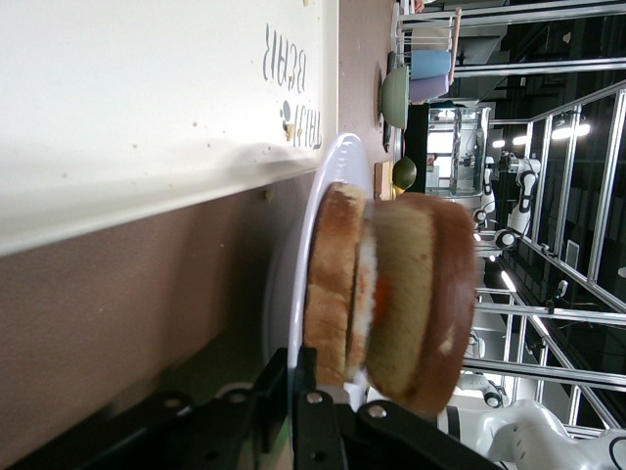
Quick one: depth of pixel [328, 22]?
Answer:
32.3 cm.
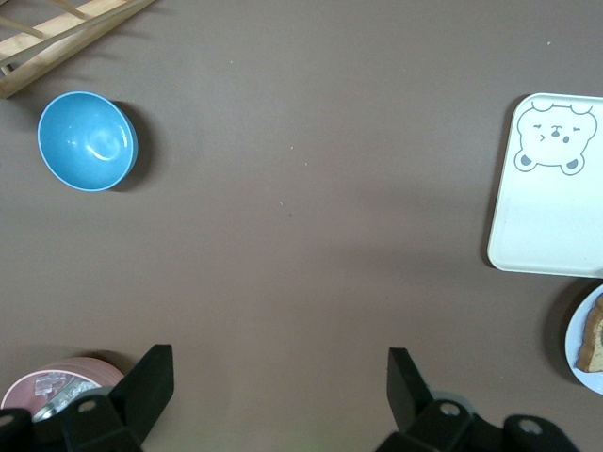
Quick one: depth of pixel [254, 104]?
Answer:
53.9 cm.
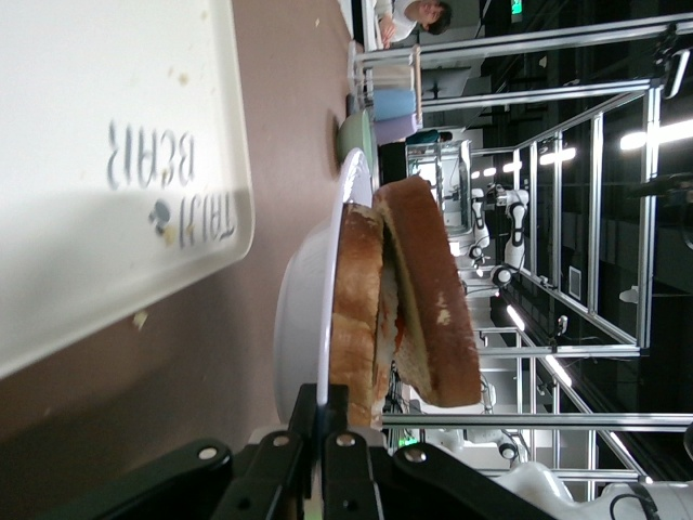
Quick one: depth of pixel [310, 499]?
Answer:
14.6 cm.
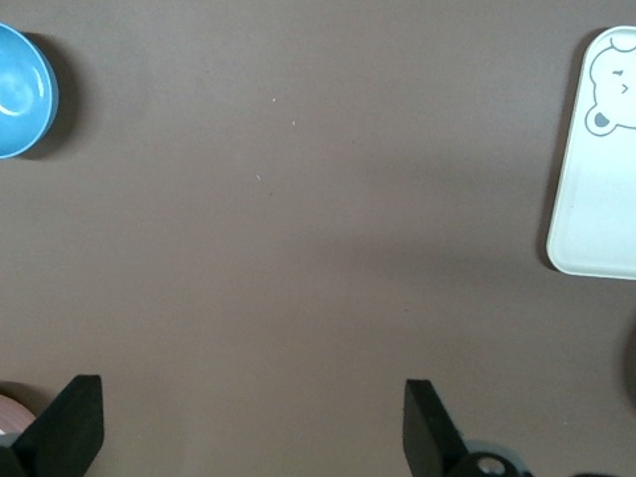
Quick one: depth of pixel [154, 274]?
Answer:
58.8 cm.
